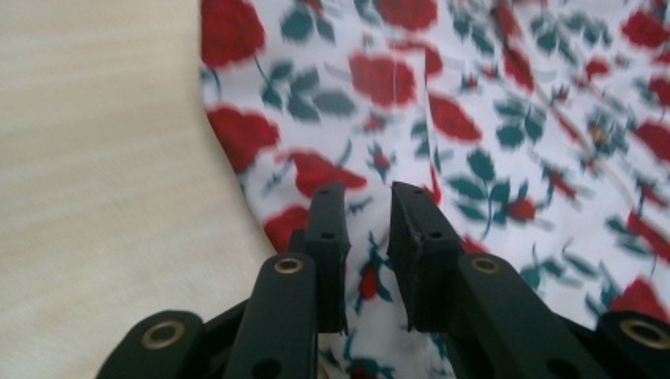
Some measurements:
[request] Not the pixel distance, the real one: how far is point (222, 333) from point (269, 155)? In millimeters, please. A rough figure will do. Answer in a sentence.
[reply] In the real scene, point (222, 333) and point (269, 155) are separated by 84 mm, point to point.
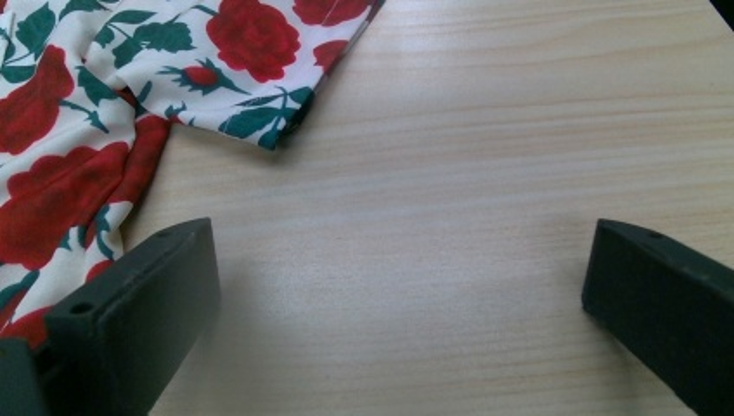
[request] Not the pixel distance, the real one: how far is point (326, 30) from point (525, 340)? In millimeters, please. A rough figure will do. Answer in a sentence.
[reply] In the real scene, point (326, 30) and point (525, 340) are separated by 121 mm, point to point.
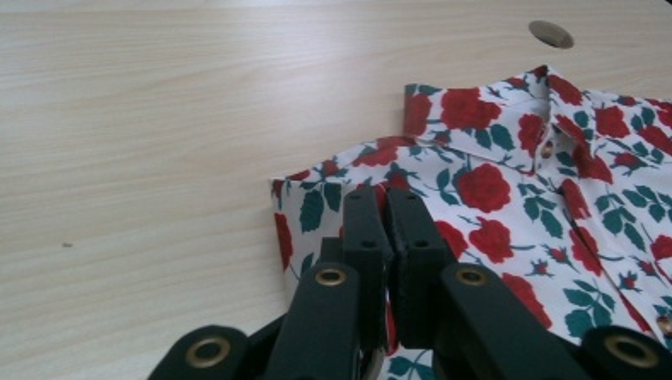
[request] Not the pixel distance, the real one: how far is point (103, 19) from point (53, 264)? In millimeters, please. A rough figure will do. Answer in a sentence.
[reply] In the real scene, point (103, 19) and point (53, 264) are separated by 206 mm, point to point.
